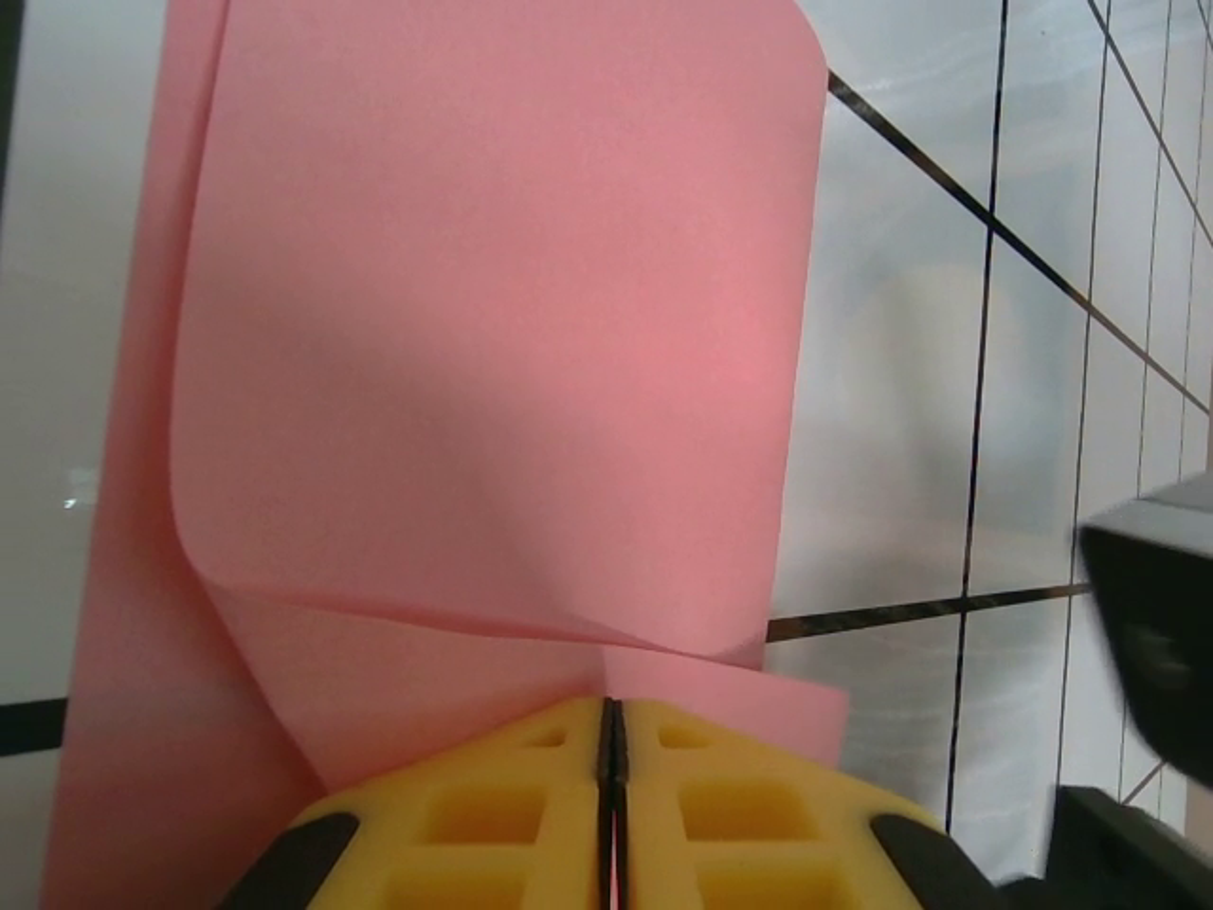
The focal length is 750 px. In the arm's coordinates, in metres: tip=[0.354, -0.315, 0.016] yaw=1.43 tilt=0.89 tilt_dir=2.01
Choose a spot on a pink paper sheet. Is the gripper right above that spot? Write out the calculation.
Pink paper sheet: pixel (478, 264)
Where the gripper would land: (581, 720)
Gap right in the picture ≈ -0.017 m
Gap up in the picture ≈ 0.056 m
Picture right, in the arm's axes = (cos(yaw), sin(yaw)) = (cos(1.43), sin(1.43)) = (0.140, 0.990)
Picture up, in the arm's axes = (-sin(yaw), cos(yaw)) = (-0.990, 0.140)
Move = gap right × picture right + gap up × picture up = -0.017 × (0.140, 0.990) + 0.056 × (-0.990, 0.140) = (-0.058, -0.009) m
New position = tip + move = (0.354, -0.315) + (-0.058, -0.009) = (0.296, -0.324) m
Distance to move = √((-0.058)² + (-0.009)²) = 0.059 m
Lined up (within 0.02 m)? 0.059 ≥ 0.02, so no
